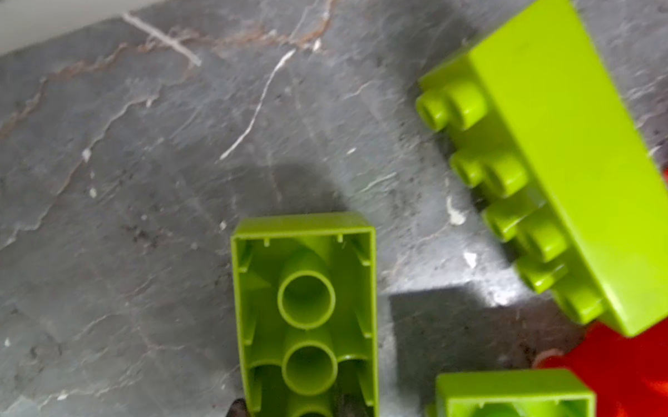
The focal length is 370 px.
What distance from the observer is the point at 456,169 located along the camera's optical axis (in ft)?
0.328

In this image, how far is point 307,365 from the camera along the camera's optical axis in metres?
0.092

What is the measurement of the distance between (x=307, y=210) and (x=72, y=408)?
3.67 inches

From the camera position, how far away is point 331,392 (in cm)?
9.4

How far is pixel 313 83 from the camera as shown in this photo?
99 mm

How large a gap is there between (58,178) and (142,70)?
0.037 meters

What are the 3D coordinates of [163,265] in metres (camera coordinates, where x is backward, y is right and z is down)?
(-0.103, -0.049, 0.015)

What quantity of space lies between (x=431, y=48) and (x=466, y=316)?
7.1cm

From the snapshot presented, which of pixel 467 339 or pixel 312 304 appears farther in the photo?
pixel 467 339

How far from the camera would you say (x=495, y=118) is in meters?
0.077

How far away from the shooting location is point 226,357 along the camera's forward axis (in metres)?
0.108

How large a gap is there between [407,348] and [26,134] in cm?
12.2

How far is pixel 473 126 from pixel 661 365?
6.8 centimetres

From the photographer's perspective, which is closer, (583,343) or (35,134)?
(35,134)

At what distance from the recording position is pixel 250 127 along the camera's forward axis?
0.099 meters

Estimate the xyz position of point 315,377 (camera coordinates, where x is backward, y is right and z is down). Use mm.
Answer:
(-90, -5, 39)

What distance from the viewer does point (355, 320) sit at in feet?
0.311

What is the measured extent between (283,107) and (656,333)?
107 mm

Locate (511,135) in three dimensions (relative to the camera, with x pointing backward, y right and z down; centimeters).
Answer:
(-7.5, 3.3, -1.3)

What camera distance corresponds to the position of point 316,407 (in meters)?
0.089
